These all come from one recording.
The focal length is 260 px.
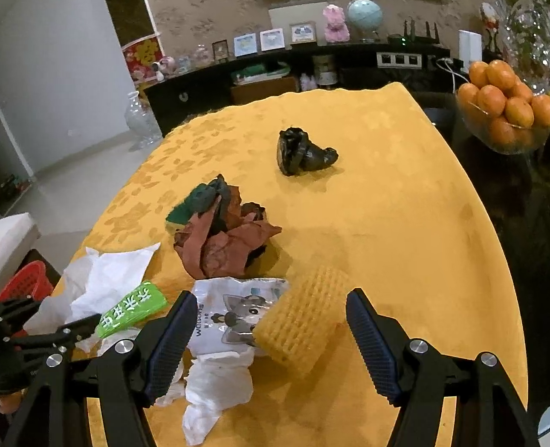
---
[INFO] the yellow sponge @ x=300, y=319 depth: 14.4cm
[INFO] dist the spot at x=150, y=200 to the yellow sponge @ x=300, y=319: 30.0cm
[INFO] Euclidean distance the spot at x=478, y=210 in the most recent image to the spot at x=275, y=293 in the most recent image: 20.9cm
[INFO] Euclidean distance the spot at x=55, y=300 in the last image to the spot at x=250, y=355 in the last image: 21.3cm
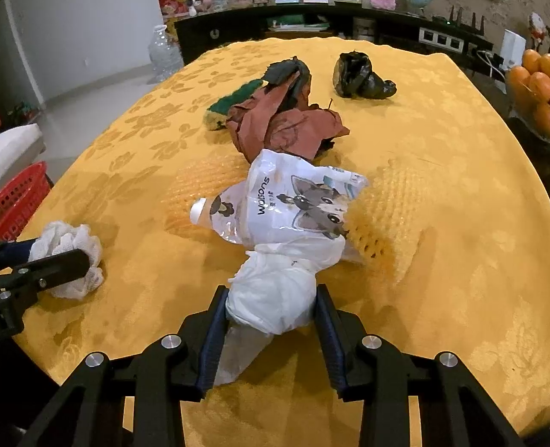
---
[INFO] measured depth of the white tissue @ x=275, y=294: 10.1cm
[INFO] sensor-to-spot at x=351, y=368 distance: 6.7cm
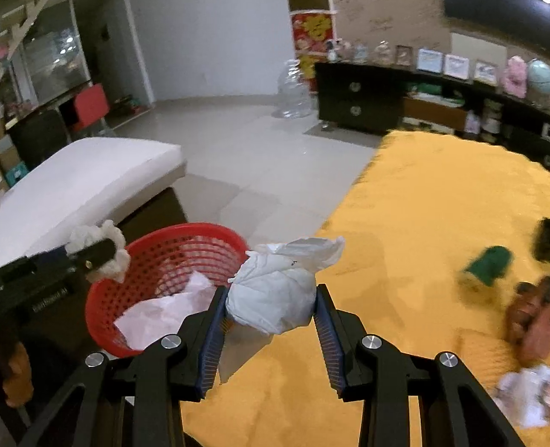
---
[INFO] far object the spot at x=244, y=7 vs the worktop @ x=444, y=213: the spot at x=244, y=7
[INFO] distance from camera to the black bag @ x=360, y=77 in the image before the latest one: 24.7cm
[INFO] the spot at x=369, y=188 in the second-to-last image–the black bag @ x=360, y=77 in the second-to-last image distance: 20.3cm
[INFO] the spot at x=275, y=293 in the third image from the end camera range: 17.9cm
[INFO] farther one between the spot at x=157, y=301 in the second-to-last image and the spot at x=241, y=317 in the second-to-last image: the spot at x=157, y=301 in the second-to-last image
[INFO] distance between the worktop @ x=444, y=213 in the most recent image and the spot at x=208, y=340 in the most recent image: 34.7cm
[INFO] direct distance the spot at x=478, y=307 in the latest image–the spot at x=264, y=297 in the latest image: 23.9cm
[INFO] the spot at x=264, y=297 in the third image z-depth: 10.1cm
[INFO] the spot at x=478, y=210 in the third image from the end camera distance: 20.0cm
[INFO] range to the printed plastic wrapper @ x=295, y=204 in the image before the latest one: 12.4cm
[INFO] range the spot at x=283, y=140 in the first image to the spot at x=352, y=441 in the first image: 30.8cm
